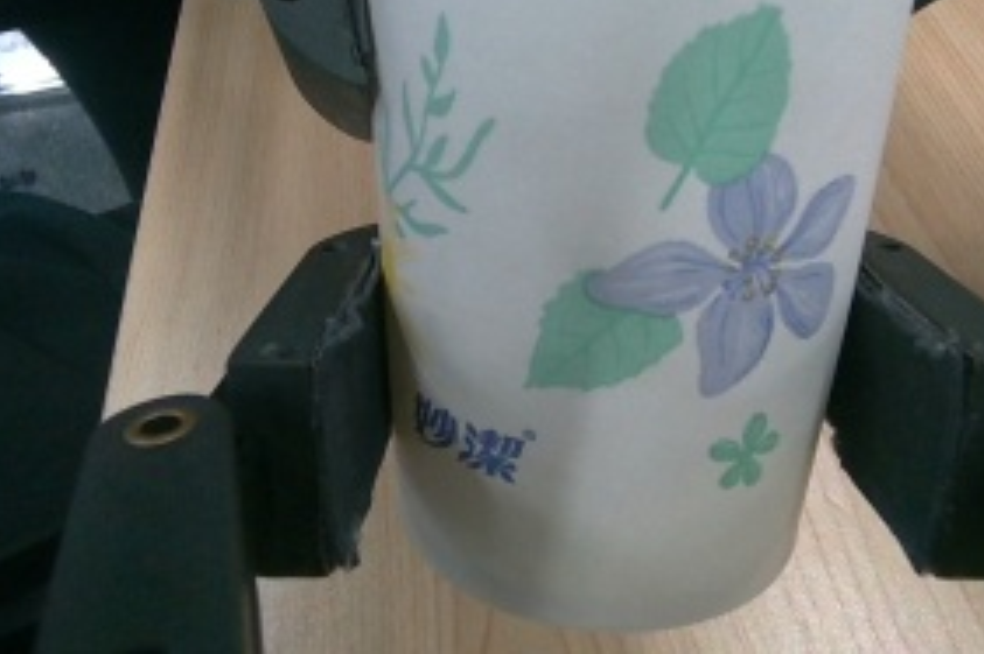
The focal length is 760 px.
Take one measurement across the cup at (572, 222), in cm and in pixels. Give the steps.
Physical span: about 4.8 cm
Edge pixels: (383, 222), (866, 222)
Span in pixels = 866 - 383 = 483 px
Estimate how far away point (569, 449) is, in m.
0.07
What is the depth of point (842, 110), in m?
0.07
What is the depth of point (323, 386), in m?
0.07
